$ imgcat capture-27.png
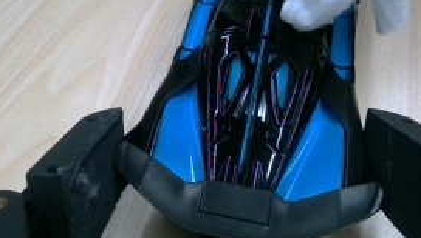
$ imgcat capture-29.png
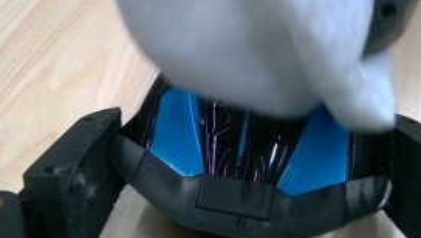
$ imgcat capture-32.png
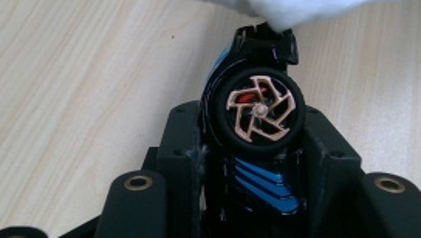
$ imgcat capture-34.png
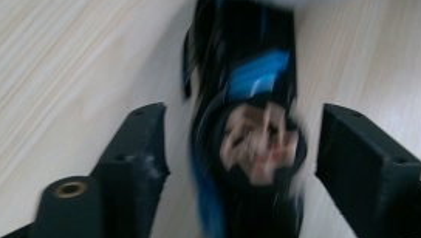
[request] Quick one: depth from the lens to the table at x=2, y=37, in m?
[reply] 0.181
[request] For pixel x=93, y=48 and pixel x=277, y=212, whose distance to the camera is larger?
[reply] pixel x=93, y=48
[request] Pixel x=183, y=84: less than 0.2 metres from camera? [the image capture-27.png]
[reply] yep
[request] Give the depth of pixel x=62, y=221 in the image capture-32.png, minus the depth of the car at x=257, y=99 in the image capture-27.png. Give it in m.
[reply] 0.084
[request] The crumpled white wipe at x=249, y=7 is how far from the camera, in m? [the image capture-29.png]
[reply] 0.060
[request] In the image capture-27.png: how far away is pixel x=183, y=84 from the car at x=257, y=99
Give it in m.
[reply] 0.021
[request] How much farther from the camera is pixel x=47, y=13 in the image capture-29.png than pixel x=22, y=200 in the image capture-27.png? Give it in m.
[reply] 0.107
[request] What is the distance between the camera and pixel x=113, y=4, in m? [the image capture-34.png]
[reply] 0.187
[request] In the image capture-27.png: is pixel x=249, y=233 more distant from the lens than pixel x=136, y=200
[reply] nope
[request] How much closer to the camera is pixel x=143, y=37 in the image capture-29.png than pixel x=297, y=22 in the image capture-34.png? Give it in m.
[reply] 0.105
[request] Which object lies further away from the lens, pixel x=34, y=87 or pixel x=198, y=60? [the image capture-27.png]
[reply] pixel x=34, y=87
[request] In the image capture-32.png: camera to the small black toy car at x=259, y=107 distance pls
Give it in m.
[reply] 0.085
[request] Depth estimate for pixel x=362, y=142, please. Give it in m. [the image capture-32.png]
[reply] 0.169
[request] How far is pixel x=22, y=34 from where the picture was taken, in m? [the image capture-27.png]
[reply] 0.168
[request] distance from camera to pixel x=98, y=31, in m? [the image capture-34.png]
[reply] 0.179
